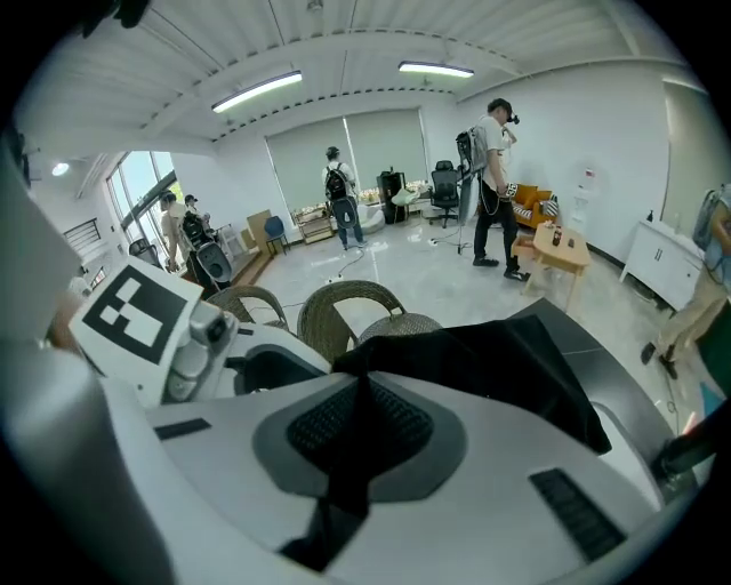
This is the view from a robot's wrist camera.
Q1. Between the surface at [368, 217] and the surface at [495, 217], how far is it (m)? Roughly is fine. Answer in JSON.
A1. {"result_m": 2.6}

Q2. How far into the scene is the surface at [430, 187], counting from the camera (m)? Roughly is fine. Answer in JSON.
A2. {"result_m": 3.2}

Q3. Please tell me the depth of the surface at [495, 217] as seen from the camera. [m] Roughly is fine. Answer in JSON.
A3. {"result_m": 1.3}

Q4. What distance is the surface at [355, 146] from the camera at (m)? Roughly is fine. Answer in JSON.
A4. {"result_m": 3.2}

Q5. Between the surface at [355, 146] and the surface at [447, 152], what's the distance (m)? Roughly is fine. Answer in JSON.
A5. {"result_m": 2.2}

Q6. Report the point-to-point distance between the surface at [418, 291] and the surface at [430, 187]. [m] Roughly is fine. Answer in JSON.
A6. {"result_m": 2.8}

